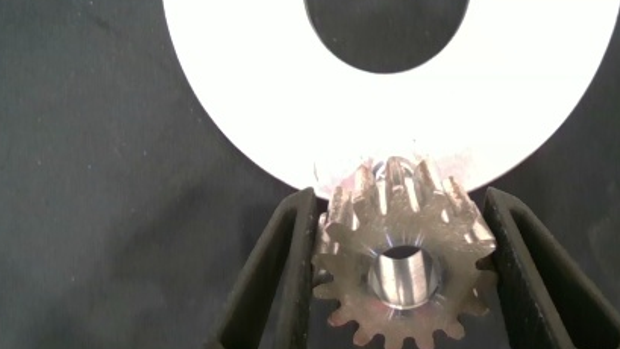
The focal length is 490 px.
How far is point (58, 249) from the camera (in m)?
0.188
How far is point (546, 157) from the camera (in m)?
0.163
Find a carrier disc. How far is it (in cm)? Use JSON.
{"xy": [391, 66], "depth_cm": 15.7}
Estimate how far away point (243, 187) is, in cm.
17.5
